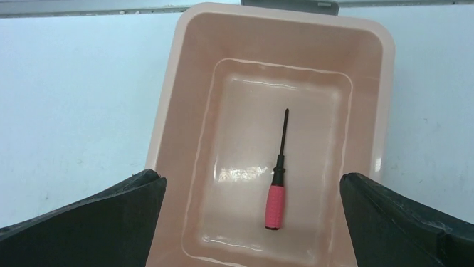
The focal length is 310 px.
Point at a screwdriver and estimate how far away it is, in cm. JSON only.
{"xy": [279, 169], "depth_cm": 41.2}
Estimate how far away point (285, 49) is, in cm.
35.4
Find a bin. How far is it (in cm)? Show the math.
Location: (171, 95)
Edges: (148, 150), (381, 175)
Apparent span = √((381 - 148)² + (175 - 150)²) = 234 px
Actual span ≈ 21.4 cm
Distance = focal length · actual span / apparent span = 310 · 21.4 / 234 = 28.4 cm
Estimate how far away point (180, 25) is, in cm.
30.4
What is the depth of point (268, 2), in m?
0.317
